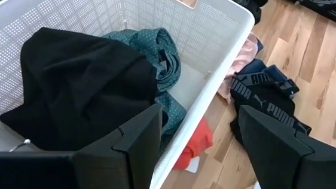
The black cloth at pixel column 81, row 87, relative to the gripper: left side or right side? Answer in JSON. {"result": "left"}
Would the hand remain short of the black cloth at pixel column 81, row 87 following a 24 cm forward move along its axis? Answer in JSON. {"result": false}
